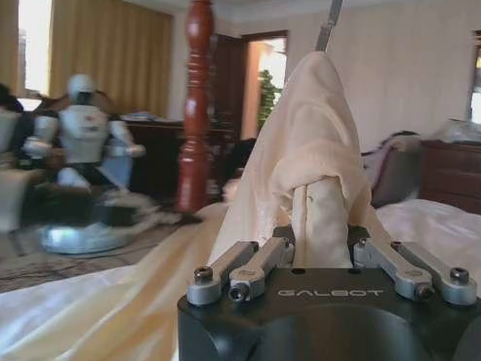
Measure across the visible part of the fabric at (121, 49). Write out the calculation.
Actual size ≈ 152.7 cm
Opposite edges: (51, 45), (170, 52)
Apparent size = √((170 − 51)² + (52 − 45)²) = 119 px
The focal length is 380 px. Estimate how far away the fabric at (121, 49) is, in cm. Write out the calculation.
Depth = focal length × actual size ÷ apparent size = 380 × 152.7 ÷ 119 = 487.6 cm
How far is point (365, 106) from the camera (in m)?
4.219
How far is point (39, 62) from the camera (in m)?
4.344
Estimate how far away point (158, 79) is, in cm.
551.1
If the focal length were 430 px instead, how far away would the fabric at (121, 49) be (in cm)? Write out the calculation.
Depth = focal length × actual size ÷ apparent size = 430 × 152.7 ÷ 119 = 551.8 cm
